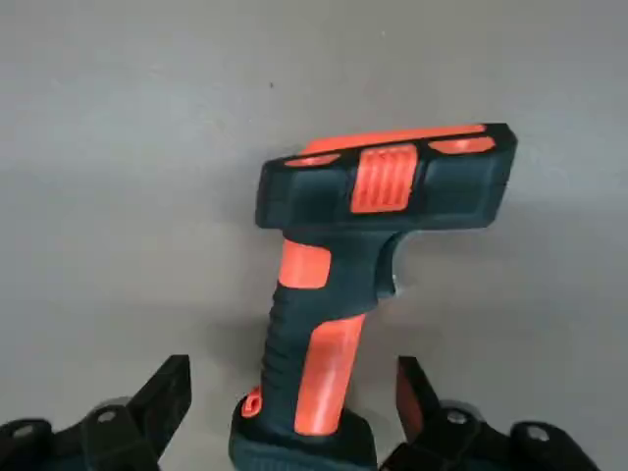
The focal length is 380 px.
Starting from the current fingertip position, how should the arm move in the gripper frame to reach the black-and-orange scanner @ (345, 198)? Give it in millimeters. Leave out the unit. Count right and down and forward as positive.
+20, -68, -4
